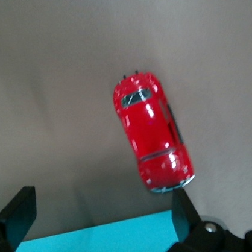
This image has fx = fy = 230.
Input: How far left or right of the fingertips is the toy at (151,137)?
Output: From here, 3.5 centimetres right.
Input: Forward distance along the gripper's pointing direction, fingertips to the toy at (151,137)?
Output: 2.3 centimetres ahead.
